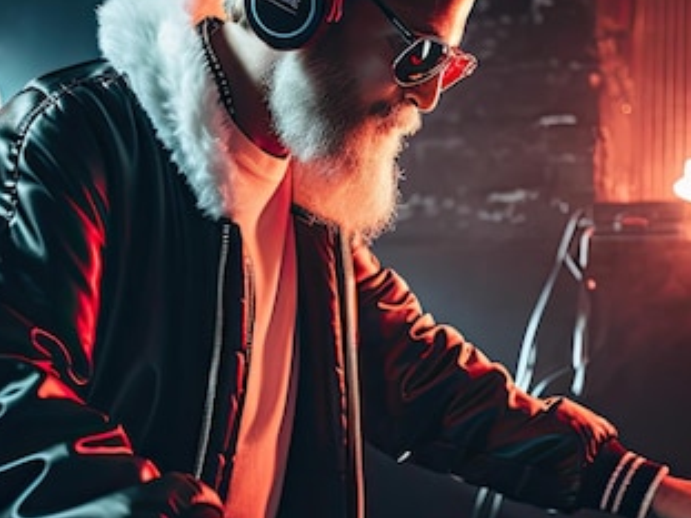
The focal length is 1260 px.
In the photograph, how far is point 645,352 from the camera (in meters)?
2.31

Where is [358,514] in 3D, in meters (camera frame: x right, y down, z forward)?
(0.02, 0.34, 1.67)

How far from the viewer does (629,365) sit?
2328mm

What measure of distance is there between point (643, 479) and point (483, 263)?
3.72ft

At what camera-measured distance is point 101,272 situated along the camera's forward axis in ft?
4.46

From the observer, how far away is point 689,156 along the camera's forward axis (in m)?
3.30

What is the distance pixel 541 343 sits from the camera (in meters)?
2.63

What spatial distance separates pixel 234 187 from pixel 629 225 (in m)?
1.09

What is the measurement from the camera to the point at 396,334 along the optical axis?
6.05 feet

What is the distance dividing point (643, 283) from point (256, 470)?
1.03 m

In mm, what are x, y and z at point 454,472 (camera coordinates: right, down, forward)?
(155, 304, 1787)

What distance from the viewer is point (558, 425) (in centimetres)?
172

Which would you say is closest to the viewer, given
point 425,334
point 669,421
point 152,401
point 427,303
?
point 152,401

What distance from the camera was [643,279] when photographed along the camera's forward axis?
7.63 ft

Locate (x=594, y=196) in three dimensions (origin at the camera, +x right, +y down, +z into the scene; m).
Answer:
(0.61, -0.15, 3.06)

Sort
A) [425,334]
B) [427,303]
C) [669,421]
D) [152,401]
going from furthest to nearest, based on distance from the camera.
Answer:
[427,303] → [669,421] → [425,334] → [152,401]

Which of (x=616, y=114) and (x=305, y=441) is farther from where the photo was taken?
(x=616, y=114)

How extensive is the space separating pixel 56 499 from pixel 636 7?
264 centimetres

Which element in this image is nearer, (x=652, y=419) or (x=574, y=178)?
(x=652, y=419)

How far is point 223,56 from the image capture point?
5.27 feet

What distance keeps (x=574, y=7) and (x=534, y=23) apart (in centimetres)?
10

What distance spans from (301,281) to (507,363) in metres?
1.09

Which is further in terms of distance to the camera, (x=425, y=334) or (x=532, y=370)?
(x=532, y=370)
